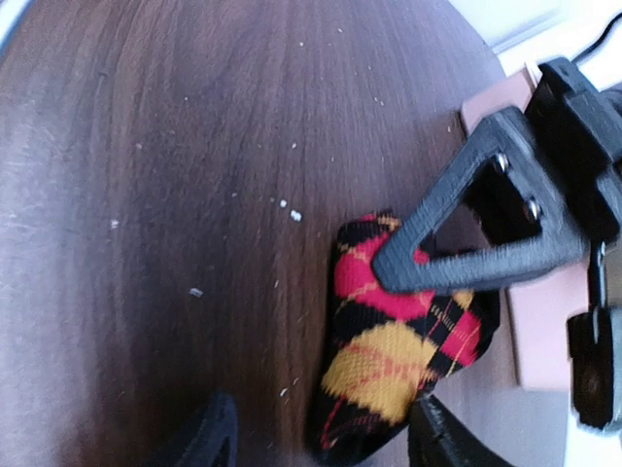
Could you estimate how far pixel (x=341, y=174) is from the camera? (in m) 0.155m
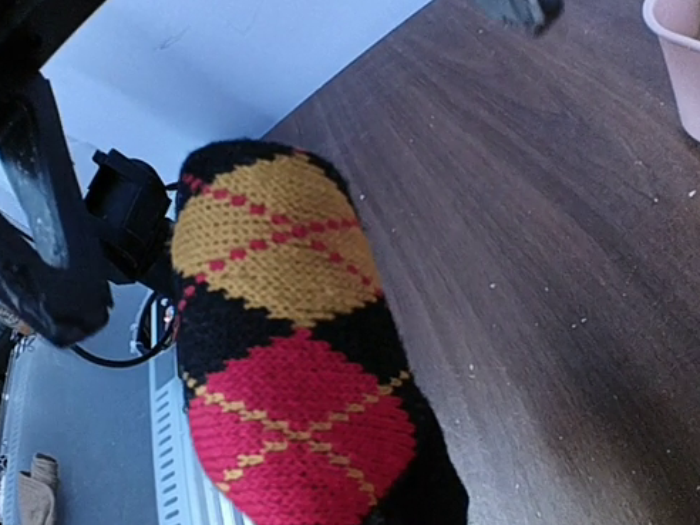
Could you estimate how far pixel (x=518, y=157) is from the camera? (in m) 0.300m
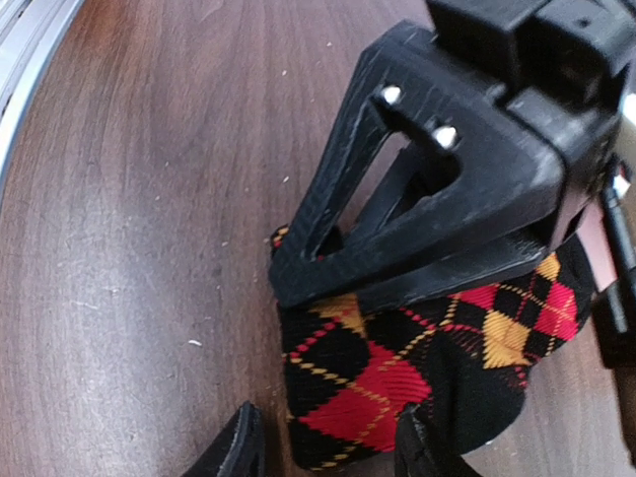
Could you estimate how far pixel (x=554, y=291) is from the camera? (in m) 0.156m
